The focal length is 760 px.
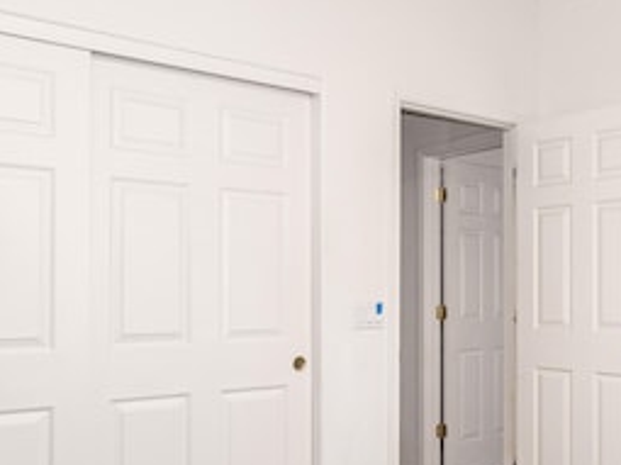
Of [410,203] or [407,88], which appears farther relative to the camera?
[410,203]

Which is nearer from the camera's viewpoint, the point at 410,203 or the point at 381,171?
the point at 381,171

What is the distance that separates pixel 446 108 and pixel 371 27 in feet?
1.63

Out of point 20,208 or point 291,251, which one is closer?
point 20,208

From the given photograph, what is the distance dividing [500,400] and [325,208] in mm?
2414

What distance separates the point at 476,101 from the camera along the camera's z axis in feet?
11.5

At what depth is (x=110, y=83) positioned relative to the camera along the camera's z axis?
8.93ft

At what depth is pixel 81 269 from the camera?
101 inches

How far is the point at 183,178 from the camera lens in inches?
111

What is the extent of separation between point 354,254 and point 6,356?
1.33 m

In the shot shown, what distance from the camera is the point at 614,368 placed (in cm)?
312

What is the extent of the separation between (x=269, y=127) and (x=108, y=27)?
0.66 meters

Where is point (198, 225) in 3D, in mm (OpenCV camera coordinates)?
(-393, -18, 2841)

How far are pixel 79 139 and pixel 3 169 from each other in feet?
0.81

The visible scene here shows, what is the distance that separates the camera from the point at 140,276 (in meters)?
2.72

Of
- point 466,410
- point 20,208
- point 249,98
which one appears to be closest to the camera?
point 20,208

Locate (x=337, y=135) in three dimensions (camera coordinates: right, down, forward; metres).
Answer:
(0.12, -0.38, 3.10)

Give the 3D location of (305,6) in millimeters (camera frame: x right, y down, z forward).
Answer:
(-2, -873, 3064)

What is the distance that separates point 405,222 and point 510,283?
111 cm

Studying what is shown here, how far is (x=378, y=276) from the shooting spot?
3.17 metres

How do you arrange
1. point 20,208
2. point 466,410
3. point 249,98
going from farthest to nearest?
point 466,410 → point 249,98 → point 20,208

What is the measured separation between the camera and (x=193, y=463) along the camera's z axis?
2760mm

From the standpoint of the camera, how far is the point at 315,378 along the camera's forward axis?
9.90 ft
